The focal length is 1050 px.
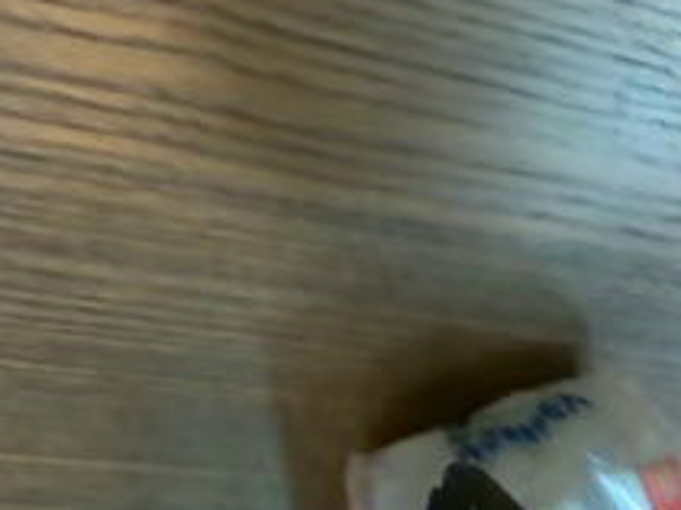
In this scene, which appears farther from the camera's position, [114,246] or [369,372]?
[369,372]

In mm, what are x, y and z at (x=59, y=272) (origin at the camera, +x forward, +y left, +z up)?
(140, 38, -2)

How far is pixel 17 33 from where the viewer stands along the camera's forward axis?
125 millimetres

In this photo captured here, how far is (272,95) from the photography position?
0.141 m

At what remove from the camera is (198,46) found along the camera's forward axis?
0.441 ft

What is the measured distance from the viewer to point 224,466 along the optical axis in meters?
0.163

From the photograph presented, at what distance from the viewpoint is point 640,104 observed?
0.164m

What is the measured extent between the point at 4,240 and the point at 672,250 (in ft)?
0.349

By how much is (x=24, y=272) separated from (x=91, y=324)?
0.042 feet

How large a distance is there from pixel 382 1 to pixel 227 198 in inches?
1.35

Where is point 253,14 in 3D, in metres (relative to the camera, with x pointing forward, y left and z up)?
(0.135, 0.012, 0.032)

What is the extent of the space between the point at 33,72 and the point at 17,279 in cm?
2.9

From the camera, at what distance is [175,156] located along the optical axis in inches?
5.49

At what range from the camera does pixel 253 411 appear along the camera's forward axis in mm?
161

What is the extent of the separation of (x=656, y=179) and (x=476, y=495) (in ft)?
0.313

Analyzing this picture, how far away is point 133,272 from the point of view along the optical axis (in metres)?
0.144

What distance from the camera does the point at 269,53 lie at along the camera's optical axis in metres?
0.138

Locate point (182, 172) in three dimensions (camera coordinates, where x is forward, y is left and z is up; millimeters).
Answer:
(141, 22, 11)

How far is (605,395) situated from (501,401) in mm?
15
